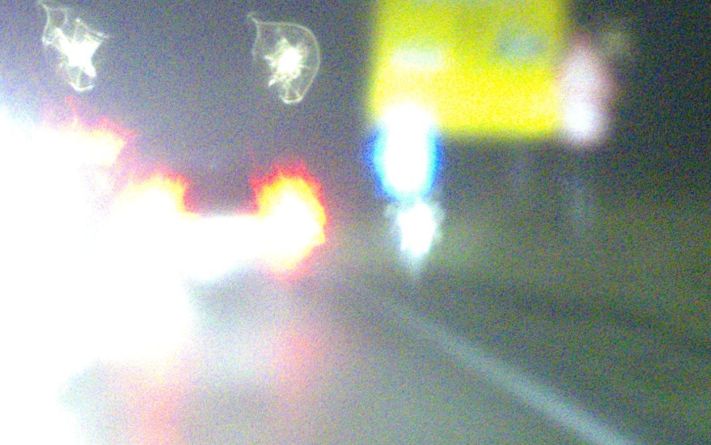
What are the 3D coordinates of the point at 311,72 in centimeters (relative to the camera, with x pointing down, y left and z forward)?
(-267, 79, 4074)

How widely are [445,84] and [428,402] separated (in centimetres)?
566

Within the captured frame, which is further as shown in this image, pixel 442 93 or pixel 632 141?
pixel 442 93

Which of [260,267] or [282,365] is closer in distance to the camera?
[260,267]

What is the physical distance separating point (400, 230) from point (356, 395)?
3.04 meters

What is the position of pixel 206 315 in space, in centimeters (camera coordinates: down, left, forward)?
(86, 138, 2115)

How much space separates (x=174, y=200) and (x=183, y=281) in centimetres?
76

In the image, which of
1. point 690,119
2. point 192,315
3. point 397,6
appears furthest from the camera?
point 397,6

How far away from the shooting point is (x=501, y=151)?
134 ft

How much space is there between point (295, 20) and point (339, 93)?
153 cm

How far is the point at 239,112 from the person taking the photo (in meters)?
40.7

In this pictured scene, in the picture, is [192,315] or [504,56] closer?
[192,315]

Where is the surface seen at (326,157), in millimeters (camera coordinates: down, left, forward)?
(-1165, 521, 40782)

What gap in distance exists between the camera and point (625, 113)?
104 feet

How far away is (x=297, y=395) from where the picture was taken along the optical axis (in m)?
40.8

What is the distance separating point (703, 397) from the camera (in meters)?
15.0

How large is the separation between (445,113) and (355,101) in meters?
1.63

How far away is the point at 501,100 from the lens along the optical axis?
40861mm

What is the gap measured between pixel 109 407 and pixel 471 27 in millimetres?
27112

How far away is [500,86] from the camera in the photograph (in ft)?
134

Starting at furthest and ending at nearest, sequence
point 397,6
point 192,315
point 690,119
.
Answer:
point 397,6, point 690,119, point 192,315

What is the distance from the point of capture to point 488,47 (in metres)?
40.8

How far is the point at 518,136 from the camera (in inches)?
1611
